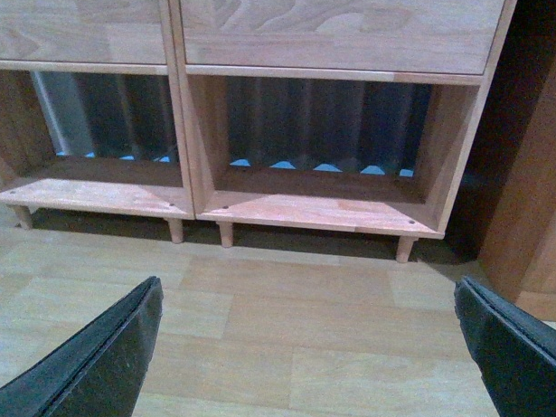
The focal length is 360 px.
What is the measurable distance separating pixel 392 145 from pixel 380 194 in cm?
17.6

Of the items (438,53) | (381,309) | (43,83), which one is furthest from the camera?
(43,83)

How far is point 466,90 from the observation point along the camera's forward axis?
71.7 centimetres

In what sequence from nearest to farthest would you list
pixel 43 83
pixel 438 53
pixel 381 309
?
pixel 438 53 < pixel 381 309 < pixel 43 83

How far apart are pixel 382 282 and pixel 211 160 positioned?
0.54 m

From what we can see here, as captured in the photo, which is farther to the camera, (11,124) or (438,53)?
(11,124)

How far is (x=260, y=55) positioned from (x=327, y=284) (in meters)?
0.53

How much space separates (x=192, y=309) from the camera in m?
0.80

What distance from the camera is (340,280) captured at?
2.889 ft

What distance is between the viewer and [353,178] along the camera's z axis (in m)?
1.09

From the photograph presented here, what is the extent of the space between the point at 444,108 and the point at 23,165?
1.18 meters

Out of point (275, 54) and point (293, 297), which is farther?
point (293, 297)

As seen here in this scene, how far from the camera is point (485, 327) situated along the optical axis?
0.09m

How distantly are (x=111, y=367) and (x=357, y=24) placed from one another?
2.227 ft

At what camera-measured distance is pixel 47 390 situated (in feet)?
0.20

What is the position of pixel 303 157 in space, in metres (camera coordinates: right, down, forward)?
(0.081, -0.163, 1.160)

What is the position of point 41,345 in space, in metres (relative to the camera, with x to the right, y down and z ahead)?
(-0.480, 0.277, 0.720)

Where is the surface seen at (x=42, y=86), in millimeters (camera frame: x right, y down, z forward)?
(-733, -381, 1110)

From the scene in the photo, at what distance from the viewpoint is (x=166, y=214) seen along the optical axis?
36.43 inches

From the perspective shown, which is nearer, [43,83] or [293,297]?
[293,297]

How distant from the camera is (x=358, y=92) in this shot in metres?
1.02

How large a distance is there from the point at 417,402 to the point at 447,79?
587 mm

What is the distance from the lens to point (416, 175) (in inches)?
41.35
